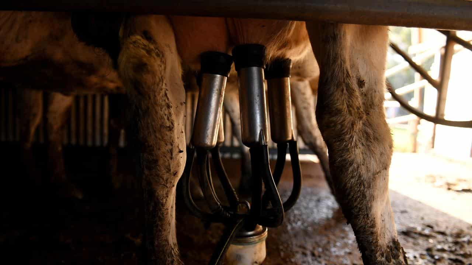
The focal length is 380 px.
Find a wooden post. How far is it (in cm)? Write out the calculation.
Position in the image: (443, 80)
Edges: (433, 147), (451, 31)
Size in pixels = √((451 - 433)² + (147 - 31)²) = 117 px
Physical size ≈ 70.0 cm
Depth = focal length × physical size / size in pixels = 380 × 70.0 / 117 = 227.4 cm
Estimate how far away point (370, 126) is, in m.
1.610
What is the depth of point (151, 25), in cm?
159.5
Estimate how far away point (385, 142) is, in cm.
161.3
